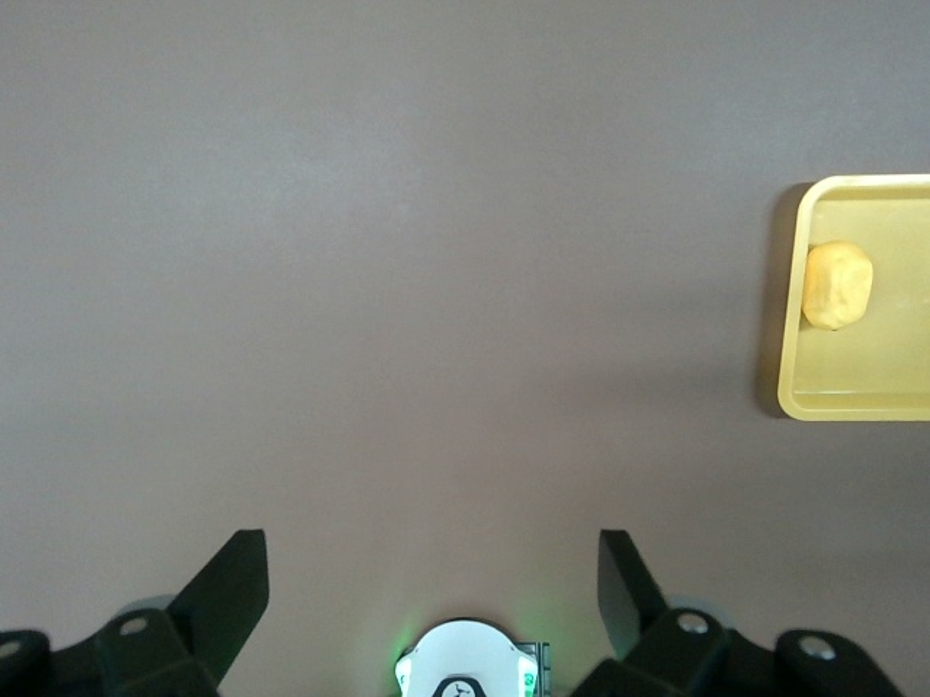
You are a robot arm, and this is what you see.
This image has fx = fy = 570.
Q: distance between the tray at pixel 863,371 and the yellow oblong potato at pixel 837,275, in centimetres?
I'd say 13.2 cm.
